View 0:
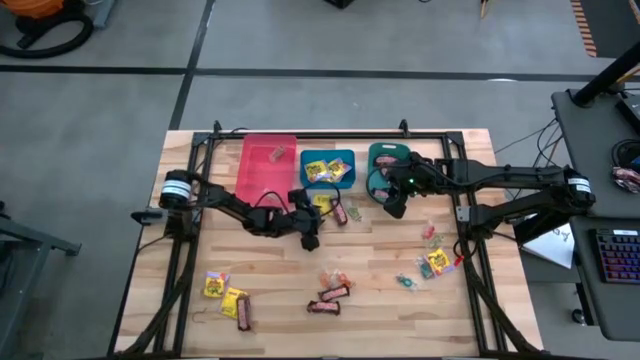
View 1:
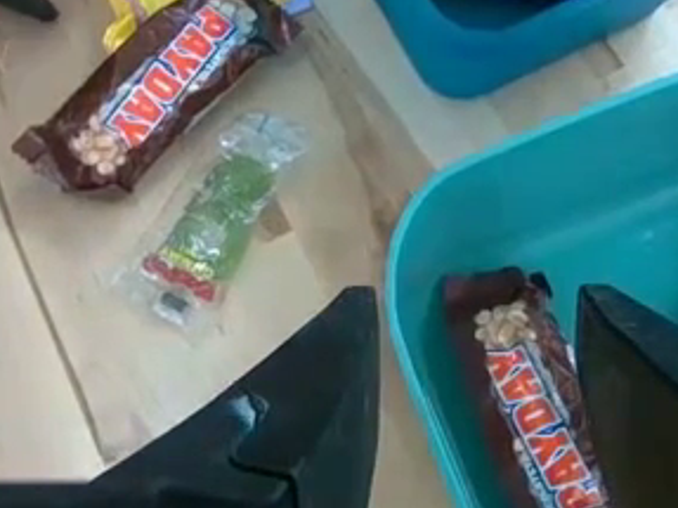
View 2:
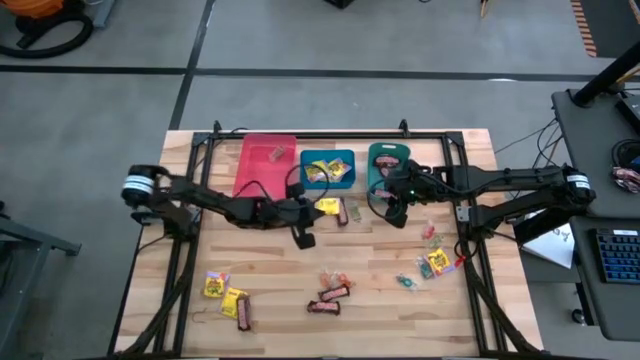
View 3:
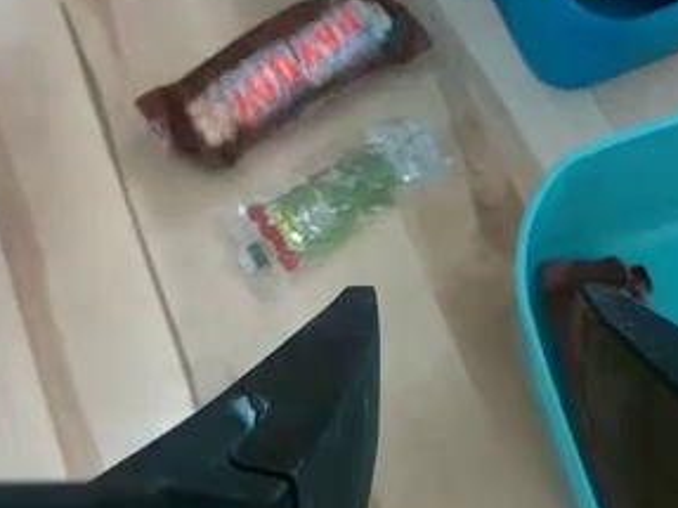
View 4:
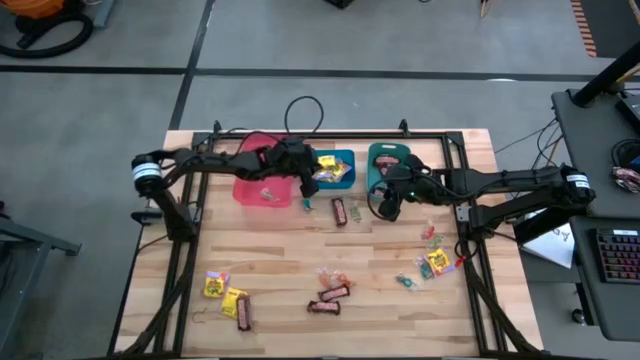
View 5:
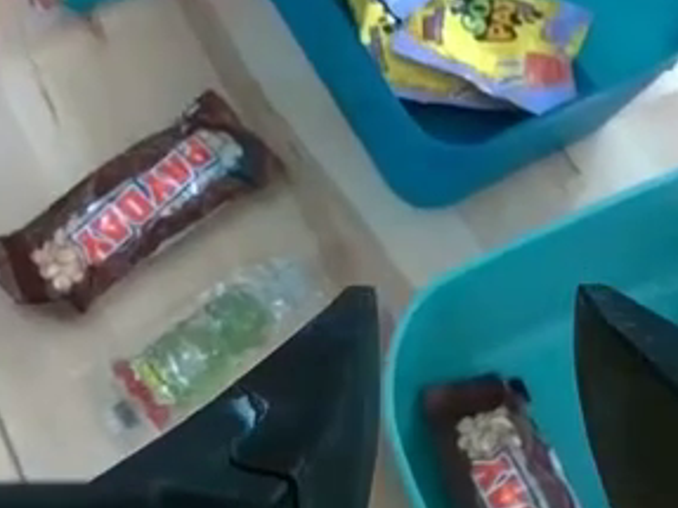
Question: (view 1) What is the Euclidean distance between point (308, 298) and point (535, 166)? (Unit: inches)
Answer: ~3.7 inches

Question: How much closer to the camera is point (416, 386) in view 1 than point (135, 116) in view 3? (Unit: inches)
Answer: 3.9 inches

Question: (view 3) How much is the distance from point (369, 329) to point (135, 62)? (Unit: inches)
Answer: ~9.0 inches

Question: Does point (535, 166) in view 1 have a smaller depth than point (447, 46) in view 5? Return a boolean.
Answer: true

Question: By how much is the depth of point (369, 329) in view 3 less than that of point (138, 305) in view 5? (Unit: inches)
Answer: 7.4 inches

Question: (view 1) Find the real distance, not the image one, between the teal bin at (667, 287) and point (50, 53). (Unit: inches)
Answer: ~9.5 inches

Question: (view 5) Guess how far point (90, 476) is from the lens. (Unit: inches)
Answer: ~10.2 inches

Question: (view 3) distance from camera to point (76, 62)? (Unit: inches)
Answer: ~11.5 inches

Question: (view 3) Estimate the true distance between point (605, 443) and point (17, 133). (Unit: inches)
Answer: ~9.9 inches

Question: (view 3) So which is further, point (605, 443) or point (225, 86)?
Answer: point (225, 86)

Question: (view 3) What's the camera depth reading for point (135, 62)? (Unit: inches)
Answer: ~11.5 inches

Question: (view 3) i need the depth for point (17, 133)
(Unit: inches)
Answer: ~11.3 inches

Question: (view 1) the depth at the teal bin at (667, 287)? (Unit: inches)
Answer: ~10.5 inches

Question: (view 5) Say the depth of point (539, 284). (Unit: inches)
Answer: ~9.6 inches

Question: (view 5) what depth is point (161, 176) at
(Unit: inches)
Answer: ~10.8 inches

